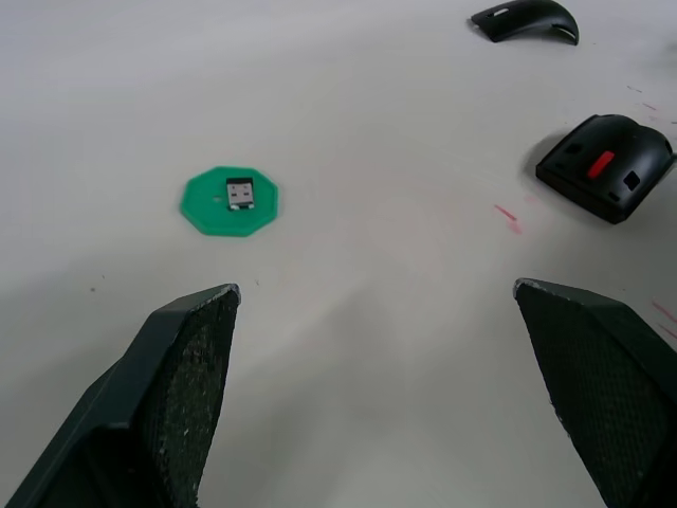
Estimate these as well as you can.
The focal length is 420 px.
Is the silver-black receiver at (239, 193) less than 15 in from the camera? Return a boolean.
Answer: True
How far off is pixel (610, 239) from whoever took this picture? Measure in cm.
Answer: I'd estimate 23.6 cm.
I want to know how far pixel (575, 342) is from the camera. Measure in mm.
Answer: Roughly 78 mm from the viewpoint.
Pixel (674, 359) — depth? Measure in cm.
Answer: It's 6.3 cm away.
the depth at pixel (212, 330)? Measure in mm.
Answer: Somewhere near 84 mm.
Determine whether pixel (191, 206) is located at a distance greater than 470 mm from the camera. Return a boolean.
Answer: False
